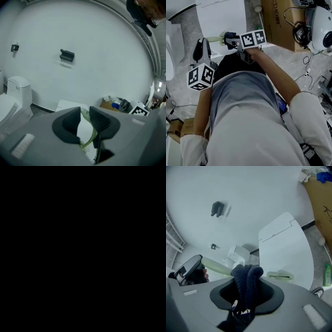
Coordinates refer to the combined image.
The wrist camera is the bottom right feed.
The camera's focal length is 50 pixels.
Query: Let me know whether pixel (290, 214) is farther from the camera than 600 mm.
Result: No.
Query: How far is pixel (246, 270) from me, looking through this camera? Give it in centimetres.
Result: Roughly 8.8 cm.
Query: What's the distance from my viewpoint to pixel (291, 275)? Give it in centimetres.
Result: Roughly 19.6 cm.
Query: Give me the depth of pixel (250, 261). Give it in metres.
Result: Roughly 1.002 m.
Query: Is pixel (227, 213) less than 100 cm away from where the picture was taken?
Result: Yes.
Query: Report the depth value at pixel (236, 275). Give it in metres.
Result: Roughly 0.078 m.
